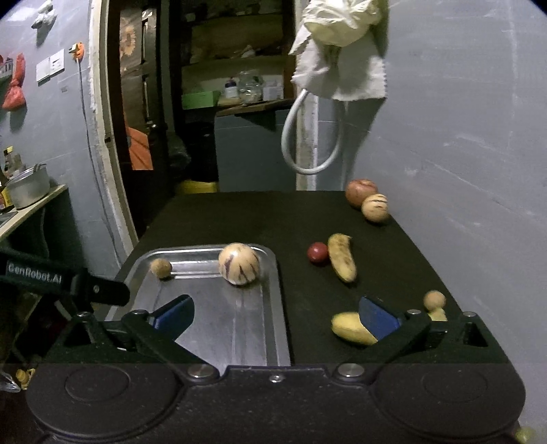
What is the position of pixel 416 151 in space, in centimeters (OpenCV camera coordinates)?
(23.7, -14.3, 37.2)

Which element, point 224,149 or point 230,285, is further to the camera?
point 224,149

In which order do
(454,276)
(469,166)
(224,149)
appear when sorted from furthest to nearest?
(224,149) > (454,276) > (469,166)

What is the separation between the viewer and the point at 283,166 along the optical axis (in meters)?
1.199

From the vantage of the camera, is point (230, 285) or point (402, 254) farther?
point (402, 254)

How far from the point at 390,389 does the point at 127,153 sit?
1.103 metres

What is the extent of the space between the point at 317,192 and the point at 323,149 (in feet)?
0.937

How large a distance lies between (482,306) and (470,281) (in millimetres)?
40

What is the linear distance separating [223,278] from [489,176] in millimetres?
360

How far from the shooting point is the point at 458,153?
263 millimetres

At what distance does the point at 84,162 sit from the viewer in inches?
29.12

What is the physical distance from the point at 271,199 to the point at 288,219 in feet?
0.297

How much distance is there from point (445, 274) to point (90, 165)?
1.092 metres

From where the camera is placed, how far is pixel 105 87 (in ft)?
2.128

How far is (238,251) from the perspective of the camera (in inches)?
11.88

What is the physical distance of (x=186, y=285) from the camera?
319mm

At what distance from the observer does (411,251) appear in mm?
375

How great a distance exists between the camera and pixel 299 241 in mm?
405

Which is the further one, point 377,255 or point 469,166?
point 377,255

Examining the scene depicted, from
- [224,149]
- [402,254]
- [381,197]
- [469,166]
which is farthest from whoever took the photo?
[224,149]

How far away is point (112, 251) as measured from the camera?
94.4cm

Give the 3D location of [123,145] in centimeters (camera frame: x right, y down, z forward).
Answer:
(-60.7, -35.6, 83.7)

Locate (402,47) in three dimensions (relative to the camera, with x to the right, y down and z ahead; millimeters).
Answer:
(231, -344, 330)
